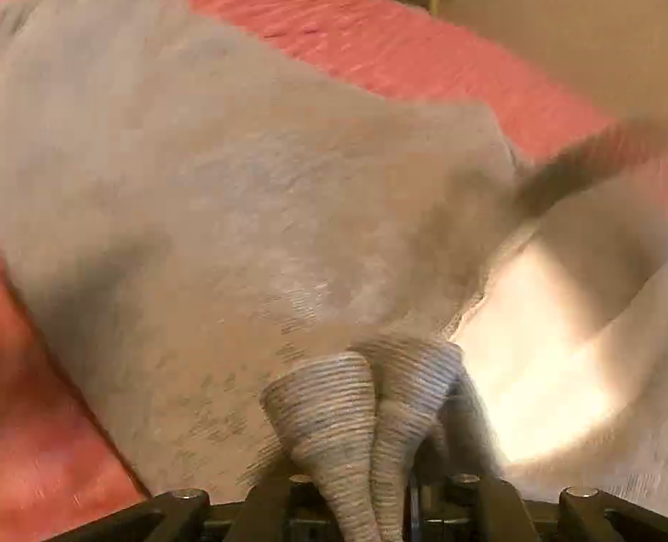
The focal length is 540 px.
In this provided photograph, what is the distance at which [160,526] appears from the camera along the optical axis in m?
0.073

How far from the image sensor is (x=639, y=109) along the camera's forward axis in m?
1.639

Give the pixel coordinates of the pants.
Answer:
(229, 187)

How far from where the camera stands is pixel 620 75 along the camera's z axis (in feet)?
5.405

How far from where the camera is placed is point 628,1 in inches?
60.54

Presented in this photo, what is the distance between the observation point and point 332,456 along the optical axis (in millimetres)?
91

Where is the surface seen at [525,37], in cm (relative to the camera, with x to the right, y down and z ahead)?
(72.2, -93.9, 186.4)

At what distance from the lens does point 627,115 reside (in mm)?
1676

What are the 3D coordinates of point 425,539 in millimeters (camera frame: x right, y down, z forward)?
(16, 47, 85)

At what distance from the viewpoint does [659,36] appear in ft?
4.933

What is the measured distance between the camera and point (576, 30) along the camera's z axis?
1.715 metres
